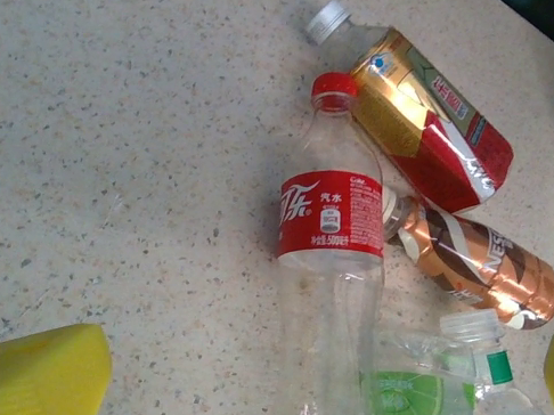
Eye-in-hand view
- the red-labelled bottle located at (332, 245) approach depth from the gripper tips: 127 mm
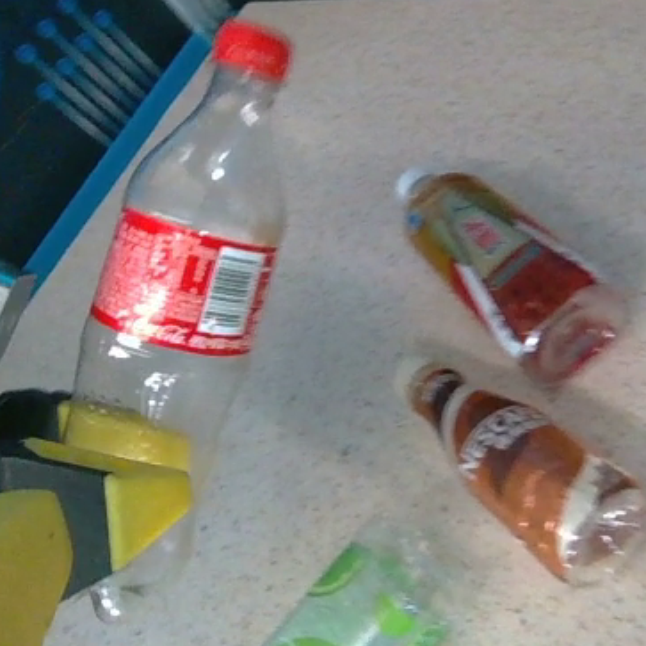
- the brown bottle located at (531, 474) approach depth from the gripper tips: 179 mm
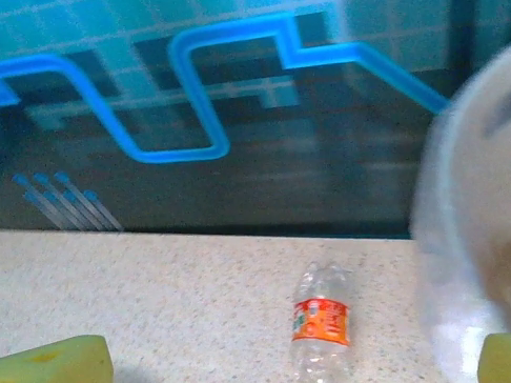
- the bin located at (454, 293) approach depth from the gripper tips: 56 mm
